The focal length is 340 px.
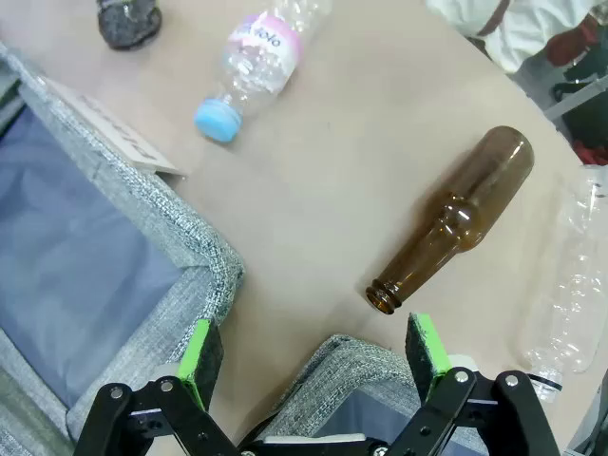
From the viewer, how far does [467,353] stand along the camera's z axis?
26.2 centimetres

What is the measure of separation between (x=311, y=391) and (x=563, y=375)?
1.004 ft

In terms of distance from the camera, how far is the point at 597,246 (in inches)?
11.85

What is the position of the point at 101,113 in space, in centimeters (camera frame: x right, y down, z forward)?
(-15.7, -9.5, 22.3)

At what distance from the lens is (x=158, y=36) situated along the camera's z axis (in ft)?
0.845

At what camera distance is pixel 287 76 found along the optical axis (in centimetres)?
25.5

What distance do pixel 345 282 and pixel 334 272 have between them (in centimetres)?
1.1

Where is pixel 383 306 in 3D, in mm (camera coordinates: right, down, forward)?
(57, 51, 242)

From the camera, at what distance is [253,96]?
0.252 meters

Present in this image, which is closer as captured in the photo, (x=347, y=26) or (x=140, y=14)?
(x=140, y=14)

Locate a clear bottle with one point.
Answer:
[570,275]

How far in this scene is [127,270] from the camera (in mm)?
231

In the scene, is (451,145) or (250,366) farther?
(451,145)

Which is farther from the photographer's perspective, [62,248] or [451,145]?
[451,145]

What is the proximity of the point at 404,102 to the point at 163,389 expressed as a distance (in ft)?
0.930

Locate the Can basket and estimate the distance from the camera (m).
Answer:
(351,365), 0.168 m

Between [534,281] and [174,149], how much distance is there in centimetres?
34.3

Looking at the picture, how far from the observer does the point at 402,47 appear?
0.290m

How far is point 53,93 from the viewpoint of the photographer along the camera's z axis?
0.479ft
